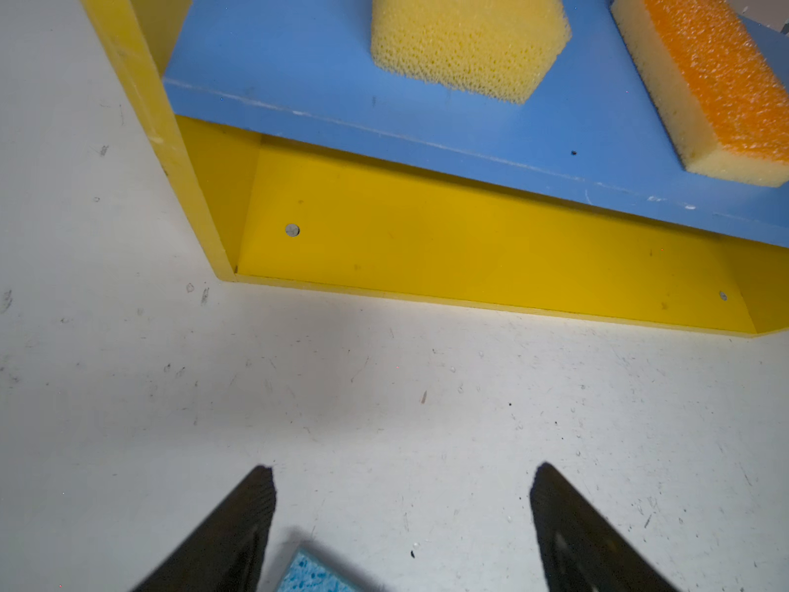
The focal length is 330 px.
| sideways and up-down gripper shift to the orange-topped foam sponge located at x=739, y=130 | 14.9 cm to the right; 8.0 cm up. |
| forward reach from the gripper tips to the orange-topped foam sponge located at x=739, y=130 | 9.7 cm. |
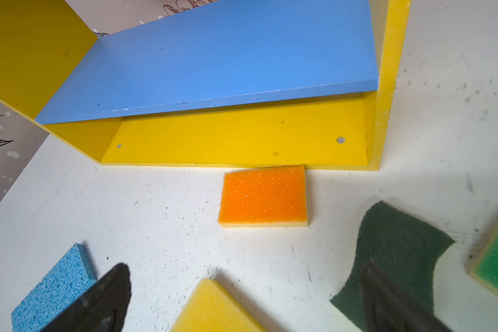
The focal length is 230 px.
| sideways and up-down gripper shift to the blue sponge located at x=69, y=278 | 26.4 cm to the left; 23.5 cm down. |
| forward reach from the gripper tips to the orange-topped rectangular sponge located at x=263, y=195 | 17.8 cm. |
